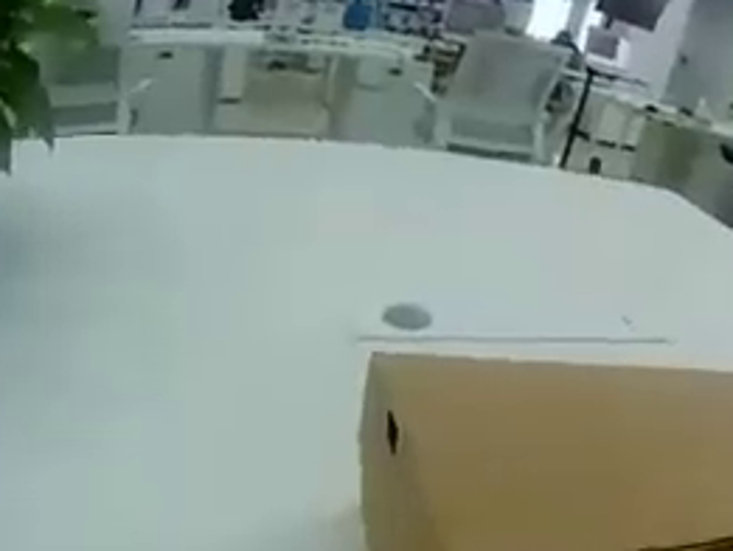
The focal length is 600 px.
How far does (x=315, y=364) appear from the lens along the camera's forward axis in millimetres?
404

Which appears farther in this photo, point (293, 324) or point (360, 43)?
point (360, 43)

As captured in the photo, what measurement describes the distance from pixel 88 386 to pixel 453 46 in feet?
9.939

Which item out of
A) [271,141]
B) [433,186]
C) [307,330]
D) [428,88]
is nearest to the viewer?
[307,330]

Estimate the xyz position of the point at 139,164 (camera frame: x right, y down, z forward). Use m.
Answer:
(-0.329, -0.161, 0.790)

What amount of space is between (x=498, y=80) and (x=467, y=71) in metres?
0.146

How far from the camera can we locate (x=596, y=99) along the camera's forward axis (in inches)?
143.34

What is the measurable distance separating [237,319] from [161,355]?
72 millimetres

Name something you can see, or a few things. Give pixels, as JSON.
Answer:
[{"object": "white table", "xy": [43, 445]}]

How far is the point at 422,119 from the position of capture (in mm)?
2544

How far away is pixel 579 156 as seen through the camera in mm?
3899

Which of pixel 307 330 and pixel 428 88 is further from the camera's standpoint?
pixel 428 88

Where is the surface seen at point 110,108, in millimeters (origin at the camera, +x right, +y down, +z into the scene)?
(-1195, -763, 2440)

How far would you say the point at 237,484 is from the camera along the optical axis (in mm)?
297

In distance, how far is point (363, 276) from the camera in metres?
0.535

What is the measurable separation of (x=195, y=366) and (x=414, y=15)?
5.470 meters

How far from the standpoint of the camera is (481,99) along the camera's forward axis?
7.856 ft

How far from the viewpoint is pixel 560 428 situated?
0.169 metres
